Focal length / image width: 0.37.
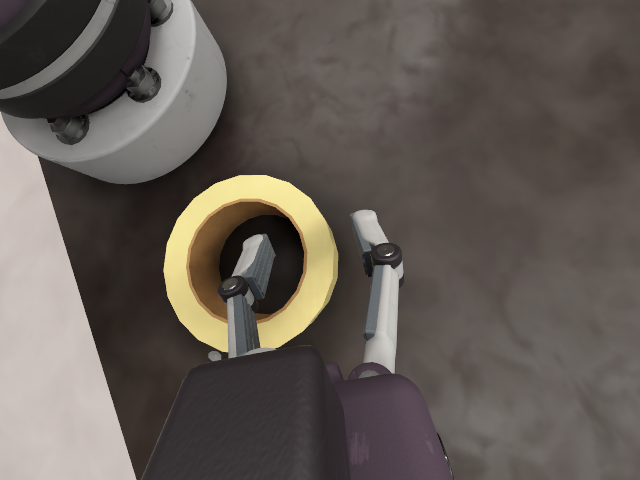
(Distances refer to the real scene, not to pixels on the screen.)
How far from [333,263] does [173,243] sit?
0.349 feet

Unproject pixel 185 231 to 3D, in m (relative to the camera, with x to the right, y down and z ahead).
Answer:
(-0.089, -0.006, 0.167)

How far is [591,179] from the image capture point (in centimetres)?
16.9

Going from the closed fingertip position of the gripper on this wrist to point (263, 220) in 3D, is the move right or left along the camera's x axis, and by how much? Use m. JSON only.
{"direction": "left", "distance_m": 0.040}

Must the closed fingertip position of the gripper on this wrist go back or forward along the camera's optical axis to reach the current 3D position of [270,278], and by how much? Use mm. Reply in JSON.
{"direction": "forward", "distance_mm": 62}

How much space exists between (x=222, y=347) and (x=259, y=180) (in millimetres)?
106

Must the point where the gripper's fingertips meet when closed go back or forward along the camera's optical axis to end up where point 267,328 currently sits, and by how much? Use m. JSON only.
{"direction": "forward", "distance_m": 0.021}

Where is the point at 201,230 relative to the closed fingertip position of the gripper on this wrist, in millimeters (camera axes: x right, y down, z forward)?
(-74, -11, 38)

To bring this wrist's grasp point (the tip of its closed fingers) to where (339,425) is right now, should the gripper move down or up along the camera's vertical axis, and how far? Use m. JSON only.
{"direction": "down", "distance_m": 0.024}

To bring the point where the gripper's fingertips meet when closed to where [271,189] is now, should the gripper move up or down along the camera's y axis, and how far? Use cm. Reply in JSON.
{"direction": "up", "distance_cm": 3.7}

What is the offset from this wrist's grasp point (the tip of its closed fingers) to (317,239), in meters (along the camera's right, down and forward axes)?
(0.003, -0.005, 0.024)

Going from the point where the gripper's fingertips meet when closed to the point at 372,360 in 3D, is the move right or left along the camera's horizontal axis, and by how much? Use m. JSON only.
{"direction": "right", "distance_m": 0.019}

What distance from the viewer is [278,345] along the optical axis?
14.8 centimetres

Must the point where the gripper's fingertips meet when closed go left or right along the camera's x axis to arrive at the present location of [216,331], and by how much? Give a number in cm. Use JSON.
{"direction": "left", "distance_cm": 5.8}

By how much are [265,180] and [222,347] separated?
10.6 centimetres

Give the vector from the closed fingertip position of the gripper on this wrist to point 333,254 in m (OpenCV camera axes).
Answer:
(0.013, 0.004, 0.021)

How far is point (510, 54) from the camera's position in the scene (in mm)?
189

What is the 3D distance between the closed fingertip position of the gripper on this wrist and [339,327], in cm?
7.8

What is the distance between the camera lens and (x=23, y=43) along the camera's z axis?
12.1 cm

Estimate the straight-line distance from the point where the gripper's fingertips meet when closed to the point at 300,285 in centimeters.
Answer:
3.2
